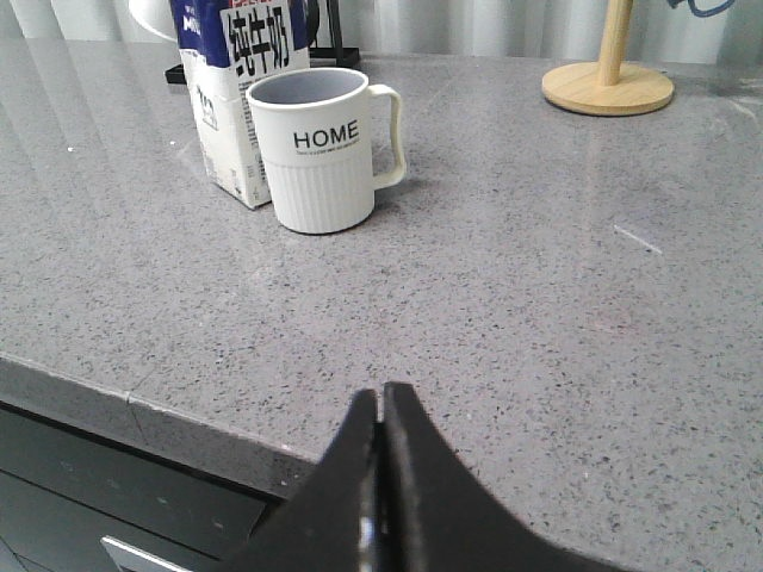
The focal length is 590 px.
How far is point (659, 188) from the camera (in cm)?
44.3
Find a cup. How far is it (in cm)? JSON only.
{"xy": [321, 149], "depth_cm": 38.1}
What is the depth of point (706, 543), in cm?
22.2
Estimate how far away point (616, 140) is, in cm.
51.9
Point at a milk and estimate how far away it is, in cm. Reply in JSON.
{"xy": [233, 101], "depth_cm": 41.2}
